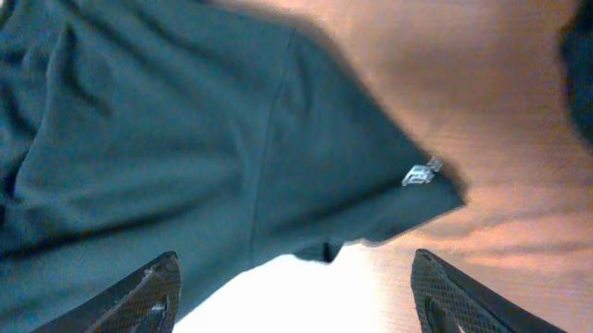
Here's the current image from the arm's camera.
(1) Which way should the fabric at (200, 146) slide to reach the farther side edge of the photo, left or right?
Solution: right
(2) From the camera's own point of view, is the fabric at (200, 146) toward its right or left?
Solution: left
